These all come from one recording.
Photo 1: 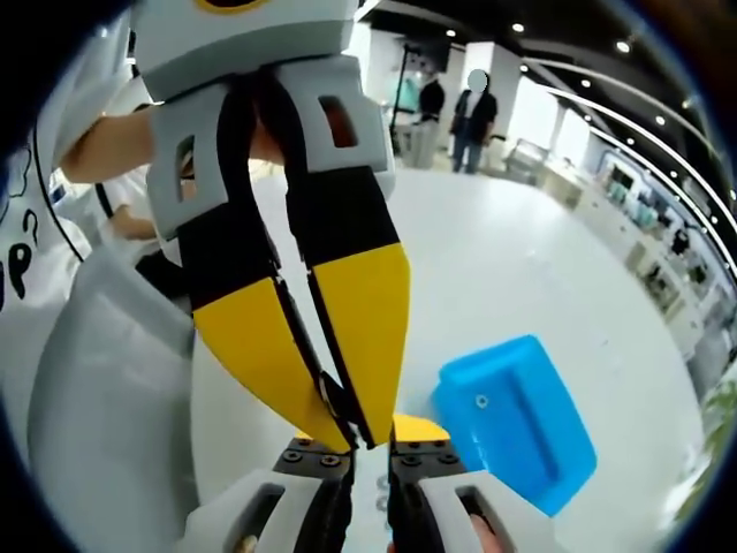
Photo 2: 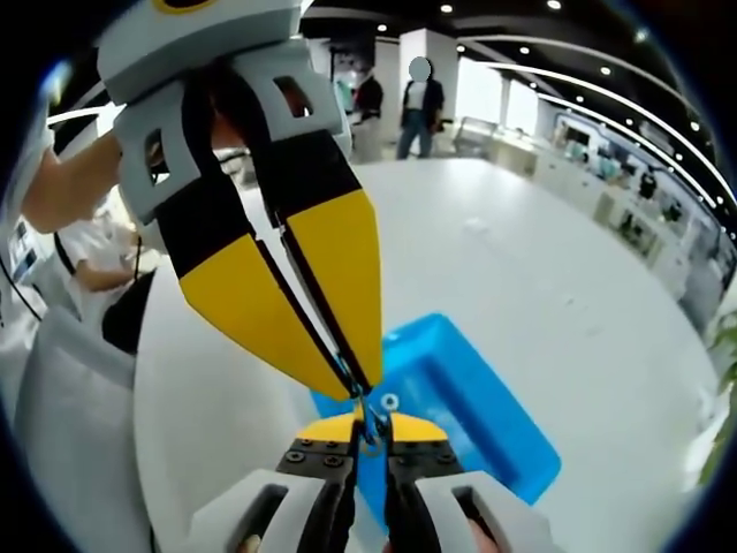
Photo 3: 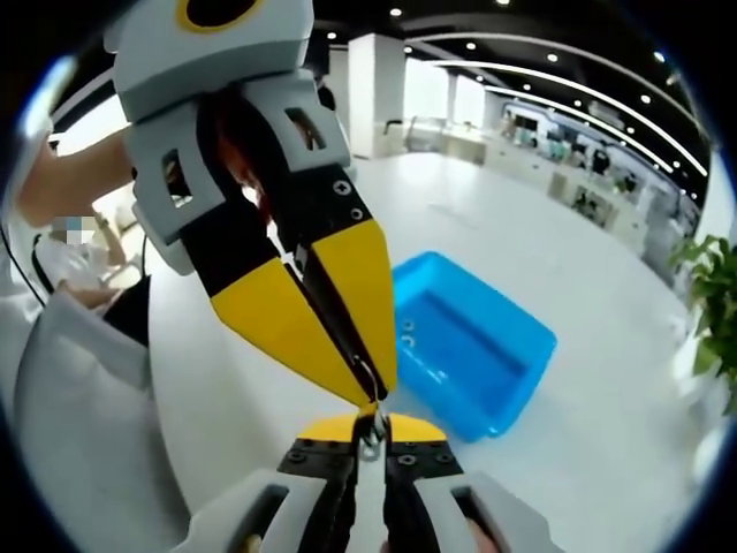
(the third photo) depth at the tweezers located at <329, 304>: 7.6 cm
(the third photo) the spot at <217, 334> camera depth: 24.5 cm
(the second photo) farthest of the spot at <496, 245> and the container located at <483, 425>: The spot at <496, 245>
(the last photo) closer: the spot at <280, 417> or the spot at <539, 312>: The spot at <280, 417>
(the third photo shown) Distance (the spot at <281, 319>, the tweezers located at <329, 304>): 1.7 cm
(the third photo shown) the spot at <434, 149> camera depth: 228.0 cm
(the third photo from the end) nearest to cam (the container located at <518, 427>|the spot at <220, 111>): The spot at <220, 111>
